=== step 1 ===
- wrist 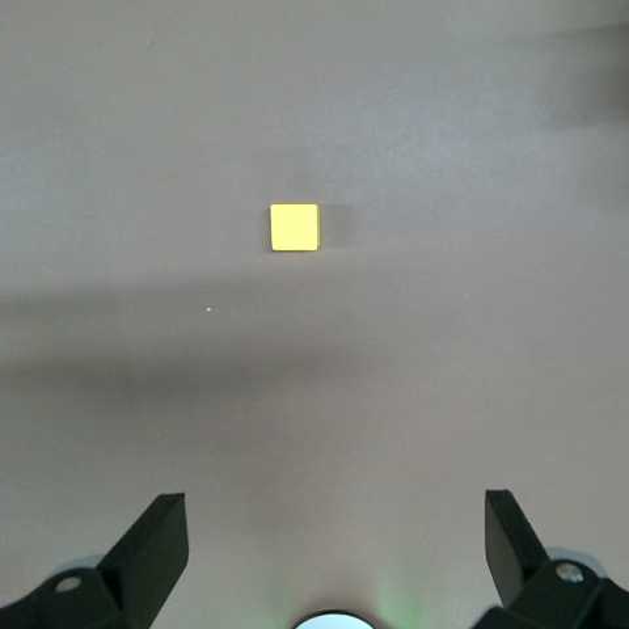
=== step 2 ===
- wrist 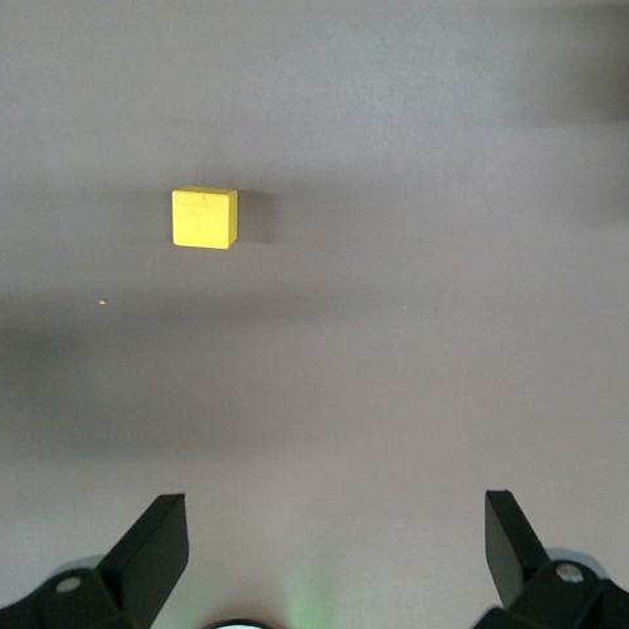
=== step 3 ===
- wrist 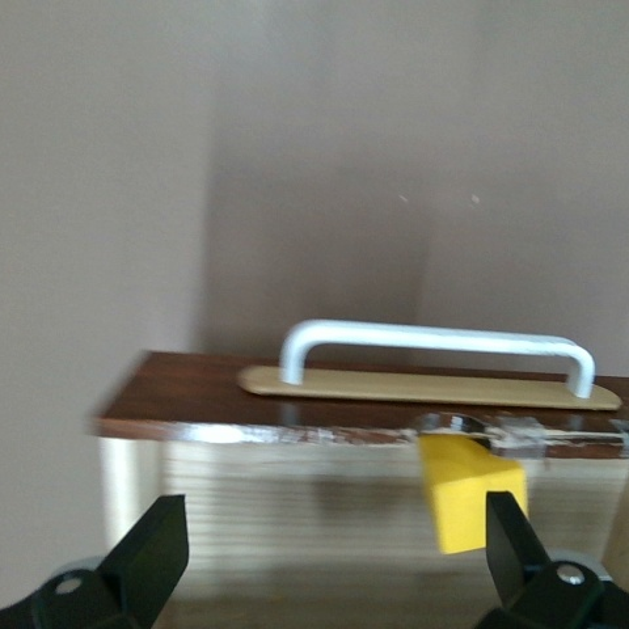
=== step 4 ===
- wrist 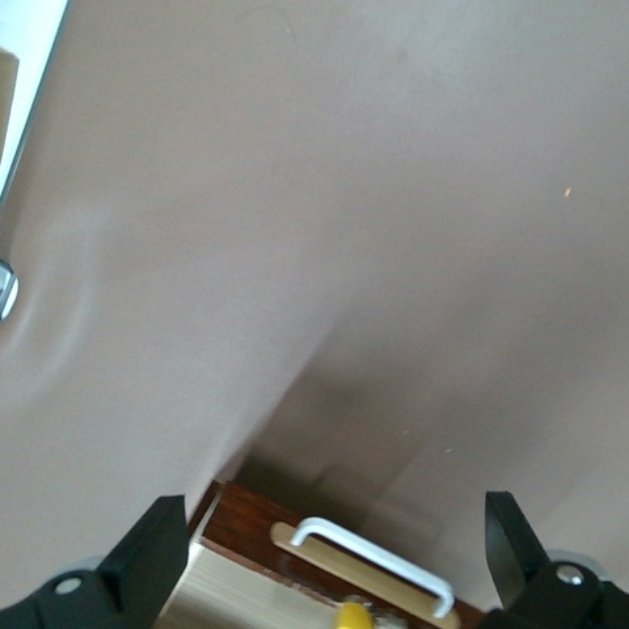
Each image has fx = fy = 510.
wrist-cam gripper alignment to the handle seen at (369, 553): right: 0.012m / down: 0.196m
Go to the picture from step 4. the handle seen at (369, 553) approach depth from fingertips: 0.286m
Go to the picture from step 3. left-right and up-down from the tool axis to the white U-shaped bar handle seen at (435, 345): right: 0.045m / up: 0.034m
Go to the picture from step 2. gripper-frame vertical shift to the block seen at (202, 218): up: 0.113m
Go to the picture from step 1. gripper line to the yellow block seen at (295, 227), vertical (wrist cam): up: 0.110m
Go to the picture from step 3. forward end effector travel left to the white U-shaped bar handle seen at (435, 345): 0.099m
